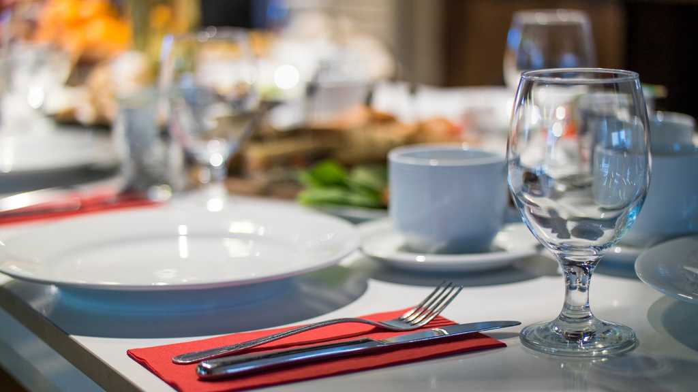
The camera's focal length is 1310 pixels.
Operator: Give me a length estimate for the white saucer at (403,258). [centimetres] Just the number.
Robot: 13.5
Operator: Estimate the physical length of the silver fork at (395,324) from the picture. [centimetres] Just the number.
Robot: 19.3
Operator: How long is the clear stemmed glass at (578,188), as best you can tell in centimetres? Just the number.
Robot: 17.5
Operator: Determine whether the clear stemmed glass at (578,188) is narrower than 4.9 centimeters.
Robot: no
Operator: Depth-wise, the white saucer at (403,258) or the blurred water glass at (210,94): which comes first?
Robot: white saucer
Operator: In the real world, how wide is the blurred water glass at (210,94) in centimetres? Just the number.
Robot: 8.7
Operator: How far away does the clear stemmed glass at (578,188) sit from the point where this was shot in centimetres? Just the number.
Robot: 80.3
